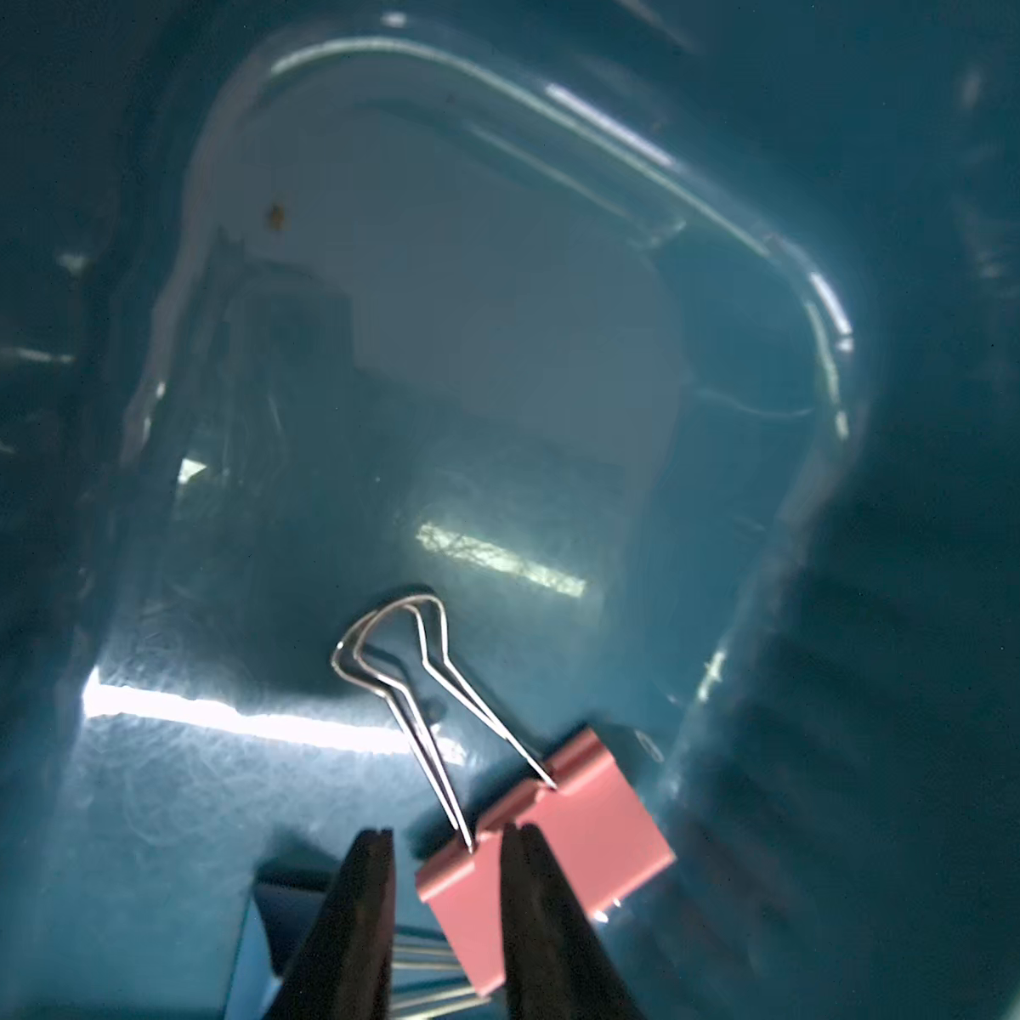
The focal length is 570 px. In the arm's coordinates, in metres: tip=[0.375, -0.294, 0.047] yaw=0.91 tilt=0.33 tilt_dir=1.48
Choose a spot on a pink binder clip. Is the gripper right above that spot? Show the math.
Pink binder clip: pixel (606, 841)
Going straight down, the gripper lands at: (414, 749)
Gap right in the image ~ 0.038 m
Gap up in the image ~ -0.020 m
Image right, in the arm's axes = (cos(yaw), sin(yaw)) = (cos(0.91), sin(0.91)) = (0.614, 0.790)
Image up, in the arm's axes = (-sin(yaw), cos(yaw)) = (-0.790, 0.614)
Move = gap right * image right + gap up * image up = 0.038 * (0.614, 0.790) + (-0.020) * (-0.790, 0.614) = (0.039, 0.018) m
New position = tip + move = (0.375, -0.294) + (0.039, 0.018) = (0.414, -0.276) m
Distance to move = sqrt(0.039**2 + 0.018**2) = 0.043 m
Lined up (within 0.02 m)? 0.043 >= 0.02, so no
